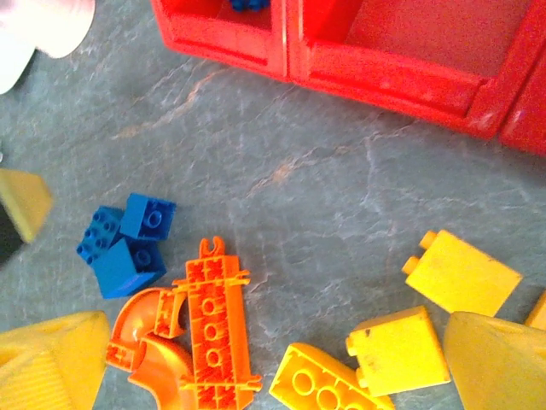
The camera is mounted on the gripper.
The orange plate at (213, 325) and the surface at (98, 298) differ in depth, and the closer of them is the orange plate at (213, 325).
Looking at the surface at (480, 224) and the surface at (468, 249), the one further back is the surface at (480, 224).
The surface at (480, 224) and the orange plate at (213, 325) are 17.1 centimeters apart.
The distance between the camera and the surface at (167, 79) comes out to 29.9 centimeters.
